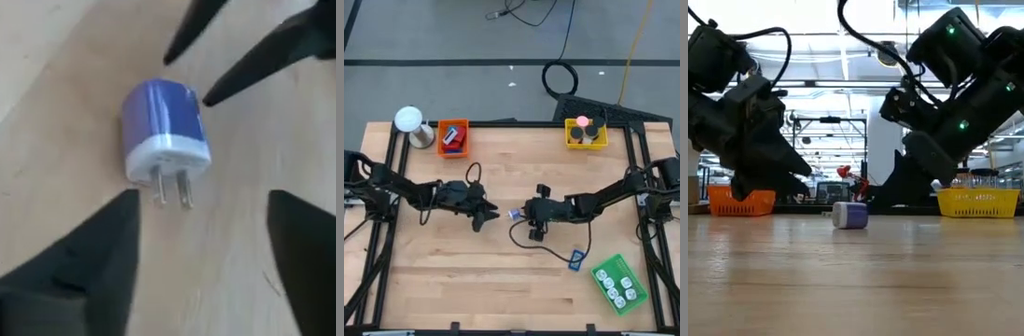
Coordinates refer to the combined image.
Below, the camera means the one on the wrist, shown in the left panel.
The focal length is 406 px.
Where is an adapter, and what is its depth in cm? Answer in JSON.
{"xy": [165, 129], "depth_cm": 15.2}
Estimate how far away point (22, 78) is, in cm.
16.6
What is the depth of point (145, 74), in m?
0.206
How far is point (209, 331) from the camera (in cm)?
15.1
